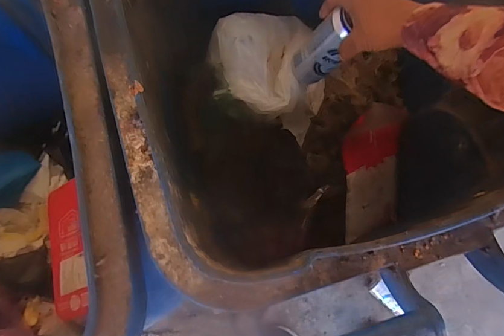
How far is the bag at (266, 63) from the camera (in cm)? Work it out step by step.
Edge pixels: (211, 34), (311, 34)
Real size ≈ 18.6 cm
Apparent size = 311 - 211 = 100 px
Focal length ≈ 350 px
Distance = focal length * real size / apparent size = 350 * 18.6 / 100 = 65.1 cm
